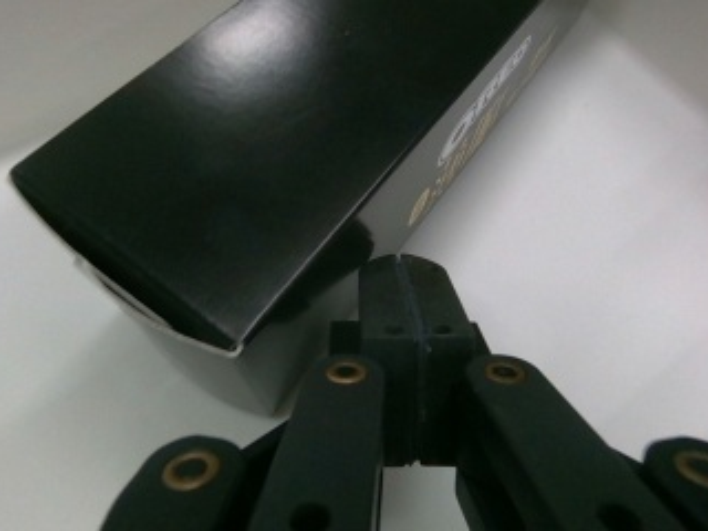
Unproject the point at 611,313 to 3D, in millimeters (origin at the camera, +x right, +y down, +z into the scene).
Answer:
(73, 13, 136)

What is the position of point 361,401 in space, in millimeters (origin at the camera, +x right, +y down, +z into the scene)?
(1, 18, 62)

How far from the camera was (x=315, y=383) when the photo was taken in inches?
2.61

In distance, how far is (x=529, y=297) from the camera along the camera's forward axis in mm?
136

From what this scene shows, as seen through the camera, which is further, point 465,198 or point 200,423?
point 465,198

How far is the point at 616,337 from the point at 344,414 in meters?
0.104

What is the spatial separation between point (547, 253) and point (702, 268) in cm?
4.8

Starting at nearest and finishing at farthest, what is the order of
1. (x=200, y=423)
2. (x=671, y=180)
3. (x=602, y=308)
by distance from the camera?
1. (x=200, y=423)
2. (x=602, y=308)
3. (x=671, y=180)

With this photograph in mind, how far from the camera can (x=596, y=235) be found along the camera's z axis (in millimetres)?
146

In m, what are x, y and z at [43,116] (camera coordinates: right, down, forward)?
(-0.094, -0.045, 0.144)

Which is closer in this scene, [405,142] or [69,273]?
[405,142]

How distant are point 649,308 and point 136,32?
0.565 ft

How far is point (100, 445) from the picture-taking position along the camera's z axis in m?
0.111

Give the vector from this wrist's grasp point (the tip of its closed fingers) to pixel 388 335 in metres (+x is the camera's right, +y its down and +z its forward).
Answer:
(-0.004, 0.003, -0.038)

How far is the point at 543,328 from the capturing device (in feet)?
0.433

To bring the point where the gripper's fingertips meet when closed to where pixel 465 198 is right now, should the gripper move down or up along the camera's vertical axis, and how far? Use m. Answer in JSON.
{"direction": "up", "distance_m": 0.028}

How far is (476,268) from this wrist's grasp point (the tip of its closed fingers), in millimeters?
36

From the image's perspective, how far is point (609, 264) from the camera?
0.466 feet

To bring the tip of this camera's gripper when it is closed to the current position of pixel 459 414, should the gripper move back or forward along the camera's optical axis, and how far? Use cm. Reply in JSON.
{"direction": "back", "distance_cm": 3.9}

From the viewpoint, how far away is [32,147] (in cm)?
14.3

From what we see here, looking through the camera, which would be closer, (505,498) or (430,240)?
(505,498)

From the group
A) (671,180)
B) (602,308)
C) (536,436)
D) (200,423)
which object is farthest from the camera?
(671,180)

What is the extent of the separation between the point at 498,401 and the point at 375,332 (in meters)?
0.022

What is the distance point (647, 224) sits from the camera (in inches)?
5.86

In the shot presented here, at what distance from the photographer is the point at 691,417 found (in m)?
0.125

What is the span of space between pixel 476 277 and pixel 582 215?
42 millimetres
